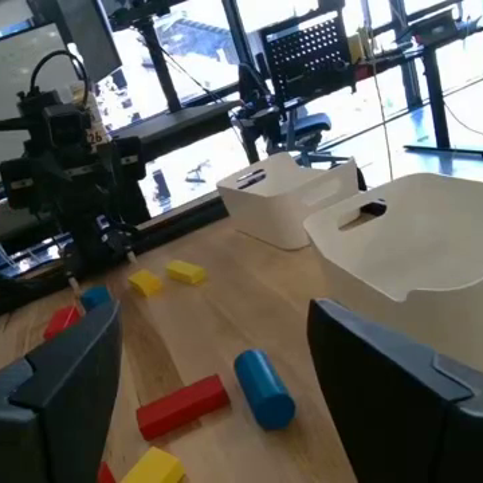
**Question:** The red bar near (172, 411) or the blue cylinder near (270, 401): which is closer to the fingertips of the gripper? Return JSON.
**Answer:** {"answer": "blue cylinder"}

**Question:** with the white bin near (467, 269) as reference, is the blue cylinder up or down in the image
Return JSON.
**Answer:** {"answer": "down"}

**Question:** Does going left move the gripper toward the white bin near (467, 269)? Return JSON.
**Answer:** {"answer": false}

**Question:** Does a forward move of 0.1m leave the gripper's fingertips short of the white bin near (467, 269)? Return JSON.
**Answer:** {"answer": true}

